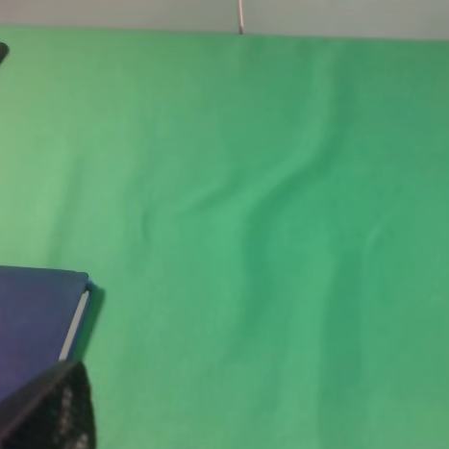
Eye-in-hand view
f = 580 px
For the fingertips to be even with the notebook at (23, 318), the arm must advance 257 mm.
Relative to my fingers, the notebook at (23, 318) is on my left.
